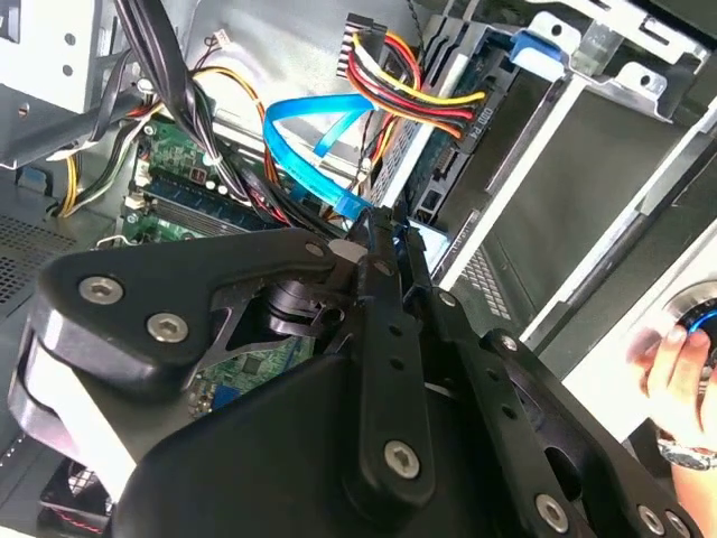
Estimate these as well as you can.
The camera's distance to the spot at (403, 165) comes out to 177 mm.
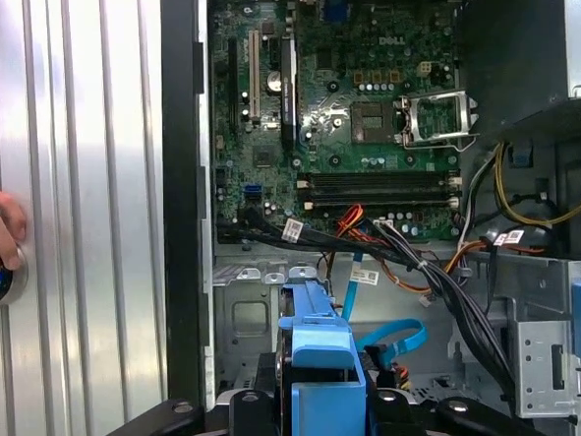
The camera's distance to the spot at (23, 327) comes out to 396 mm.
